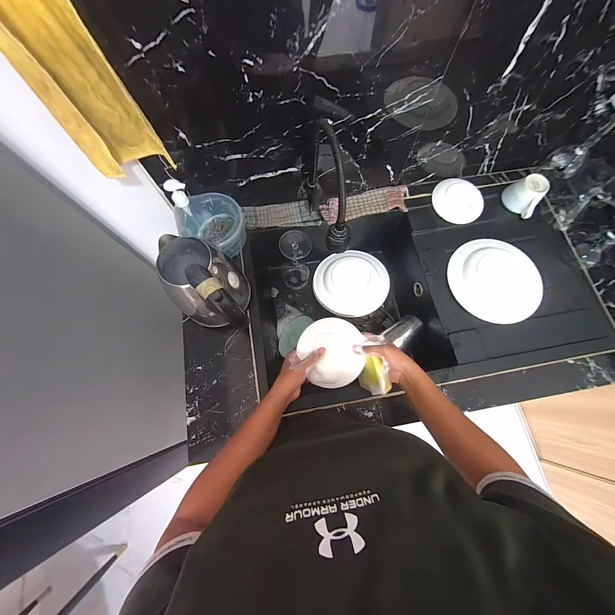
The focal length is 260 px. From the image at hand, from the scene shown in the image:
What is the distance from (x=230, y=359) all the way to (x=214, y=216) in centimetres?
36.8

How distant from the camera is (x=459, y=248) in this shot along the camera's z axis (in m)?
0.688

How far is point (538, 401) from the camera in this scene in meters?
1.171

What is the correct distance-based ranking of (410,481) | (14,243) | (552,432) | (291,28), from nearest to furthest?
(410,481), (291,28), (14,243), (552,432)

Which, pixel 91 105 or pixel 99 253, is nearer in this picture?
pixel 91 105

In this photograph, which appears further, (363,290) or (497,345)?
(363,290)

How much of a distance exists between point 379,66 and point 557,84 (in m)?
0.407

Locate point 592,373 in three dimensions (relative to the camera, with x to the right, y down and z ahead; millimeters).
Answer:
(645, 148, 586)

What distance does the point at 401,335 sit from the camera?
0.670m

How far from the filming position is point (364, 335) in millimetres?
530

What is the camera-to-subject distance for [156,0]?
12.90 inches

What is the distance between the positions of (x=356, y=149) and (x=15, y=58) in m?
0.546

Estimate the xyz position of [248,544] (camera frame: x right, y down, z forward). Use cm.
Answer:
(-4.9, 19.5, 21.4)

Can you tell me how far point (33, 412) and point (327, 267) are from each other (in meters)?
0.706

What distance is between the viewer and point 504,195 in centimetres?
73.2

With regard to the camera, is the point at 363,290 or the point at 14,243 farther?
the point at 363,290

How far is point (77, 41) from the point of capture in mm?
340

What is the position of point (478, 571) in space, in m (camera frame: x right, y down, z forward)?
(0.122, 0.188, 0.185)

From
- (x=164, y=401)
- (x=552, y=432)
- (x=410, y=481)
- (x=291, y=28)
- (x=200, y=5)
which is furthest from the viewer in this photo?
(x=552, y=432)

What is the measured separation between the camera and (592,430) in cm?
99.8

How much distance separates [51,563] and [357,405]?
1656mm

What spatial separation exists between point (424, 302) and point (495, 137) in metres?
0.433

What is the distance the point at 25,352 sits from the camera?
0.447m
